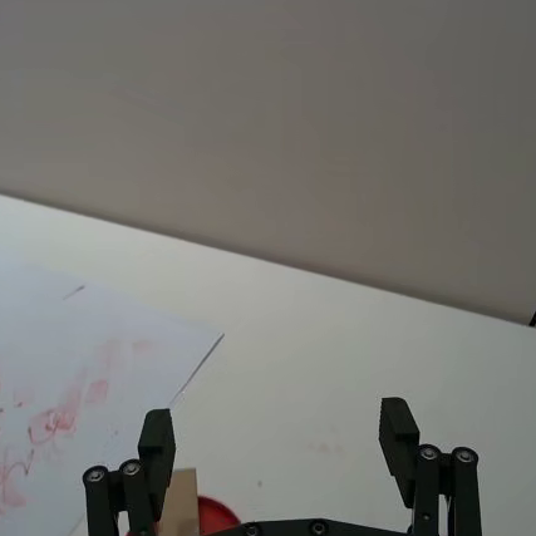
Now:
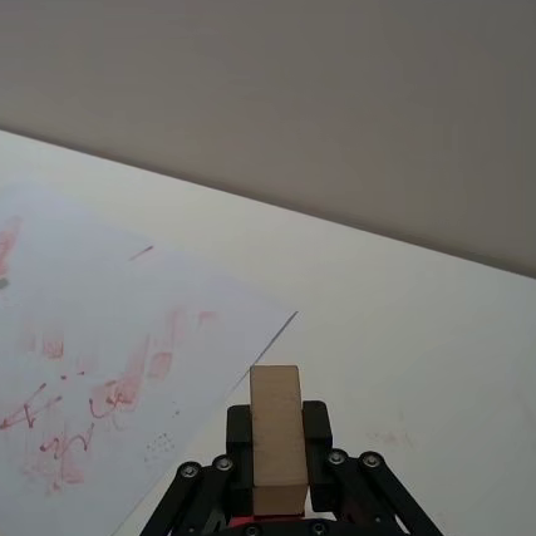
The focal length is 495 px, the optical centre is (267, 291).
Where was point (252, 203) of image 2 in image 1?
[178, 244]
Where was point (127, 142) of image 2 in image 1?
[55, 192]
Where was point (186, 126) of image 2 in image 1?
[112, 176]
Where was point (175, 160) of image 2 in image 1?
[102, 207]
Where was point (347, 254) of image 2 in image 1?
[265, 283]
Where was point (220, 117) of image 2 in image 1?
[144, 167]
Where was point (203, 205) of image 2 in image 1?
[132, 247]
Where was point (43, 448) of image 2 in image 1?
out of view
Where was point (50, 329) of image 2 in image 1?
out of view
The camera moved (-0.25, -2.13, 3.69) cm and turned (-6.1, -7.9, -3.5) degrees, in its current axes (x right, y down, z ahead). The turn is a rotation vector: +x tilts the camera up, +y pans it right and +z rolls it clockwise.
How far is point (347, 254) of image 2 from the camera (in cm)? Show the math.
Same point in image 1: (265, 283)
Lens distortion: small
With the camera's turn undone = (265, 283) rotated by (6.1, 7.9, 3.5) degrees = (336, 232)
Parallax in y = 232 - 254 = -22 px
Pixels from centre = 232 - 291 = -59 px
Depth = (focal length × move down - pixels from centre × move ahead) / parallax = (495 × (-2.13) - (-59) × 3.69) / (-22) = (-1054.35 - (-217.71)) / (-22) = -836.64 / (-22) = 38.0 cm
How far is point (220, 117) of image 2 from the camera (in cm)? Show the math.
Same point in image 1: (144, 167)
Lens distortion: small
With the camera's turn undone = (144, 167) rotated by (6.1, 7.9, 3.5) degrees = (221, 108)
Parallax in y = 108 - 117 = -9 px, too small to triangulate
Depth ≈ 41.2 cm
